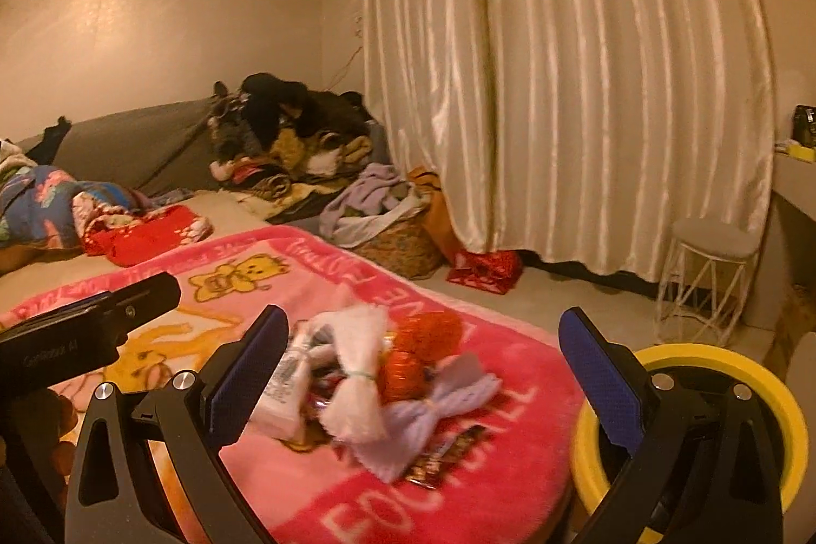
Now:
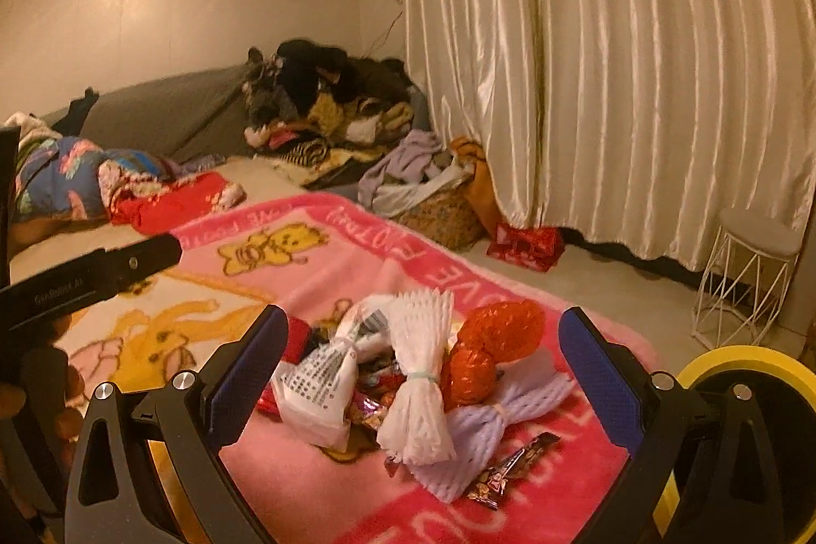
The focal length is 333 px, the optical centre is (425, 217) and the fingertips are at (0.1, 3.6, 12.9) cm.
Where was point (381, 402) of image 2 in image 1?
[331, 402]
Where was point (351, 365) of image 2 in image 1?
[305, 369]
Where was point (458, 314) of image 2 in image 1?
[393, 324]
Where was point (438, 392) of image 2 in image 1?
[373, 387]
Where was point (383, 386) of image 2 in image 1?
[332, 388]
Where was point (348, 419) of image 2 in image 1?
[303, 413]
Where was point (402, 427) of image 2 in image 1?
[341, 414]
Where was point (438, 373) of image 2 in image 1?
[375, 372]
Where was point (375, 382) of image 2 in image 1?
[326, 384]
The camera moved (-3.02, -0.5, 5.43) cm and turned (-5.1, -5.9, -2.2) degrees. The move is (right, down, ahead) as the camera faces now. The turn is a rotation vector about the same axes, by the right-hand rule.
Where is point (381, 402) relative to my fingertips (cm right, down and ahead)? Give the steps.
In image 1: (331, 402)
Lens distortion: too large to triangulate
Estimated depth ≈ 24.1 cm
Right of the camera ≈ -3.6 cm
Down from the camera ≈ 15.2 cm
Offset = (right, down, depth) - fingertips = (-3.6, 15.2, 24.1) - (0.1, 3.6, 12.9) = (-3.7, 11.6, 11.2) cm
Would the fingertips close on that exact spot? no
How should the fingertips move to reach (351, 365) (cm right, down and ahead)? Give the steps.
In image 1: (305, 369)
Lens distortion: too large to triangulate
Estimated depth ≈ 24.4 cm
Right of the camera ≈ -5.9 cm
Down from the camera ≈ 11.8 cm
Offset = (right, down, depth) - fingertips = (-5.9, 11.8, 24.4) - (0.1, 3.6, 12.9) = (-6.0, 8.2, 11.5) cm
Would the fingertips close on that exact spot? no
